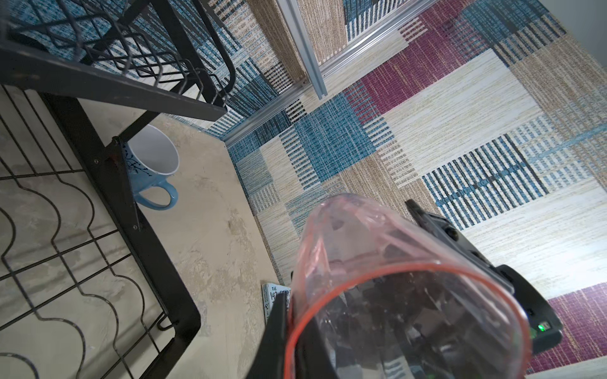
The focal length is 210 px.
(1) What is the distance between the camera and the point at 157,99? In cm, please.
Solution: Its depth is about 14.6 cm.
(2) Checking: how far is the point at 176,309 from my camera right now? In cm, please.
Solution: 30.9 cm or so.
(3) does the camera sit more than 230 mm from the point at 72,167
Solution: Yes
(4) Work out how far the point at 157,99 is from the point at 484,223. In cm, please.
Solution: approx 71.9 cm
